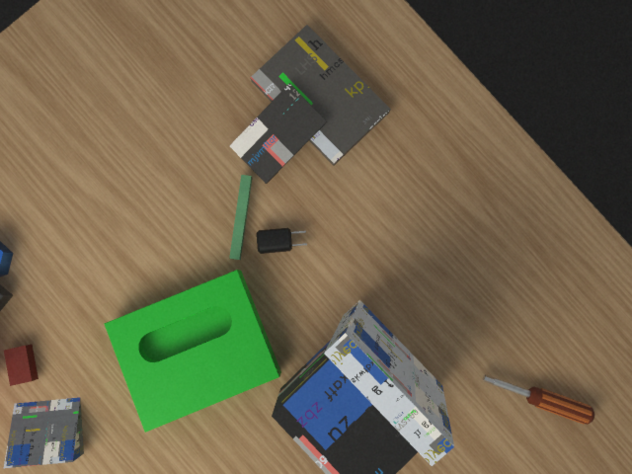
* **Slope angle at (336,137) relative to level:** 0 deg
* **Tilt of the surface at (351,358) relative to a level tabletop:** 12 deg
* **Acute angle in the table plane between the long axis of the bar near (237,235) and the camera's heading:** 7 deg
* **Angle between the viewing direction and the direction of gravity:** 4 deg
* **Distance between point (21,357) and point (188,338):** 17 cm
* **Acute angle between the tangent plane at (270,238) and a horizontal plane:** 3 deg
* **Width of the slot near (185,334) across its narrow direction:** 3 cm
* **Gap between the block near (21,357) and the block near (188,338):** 9 cm
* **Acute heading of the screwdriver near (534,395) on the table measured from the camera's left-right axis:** 20 deg
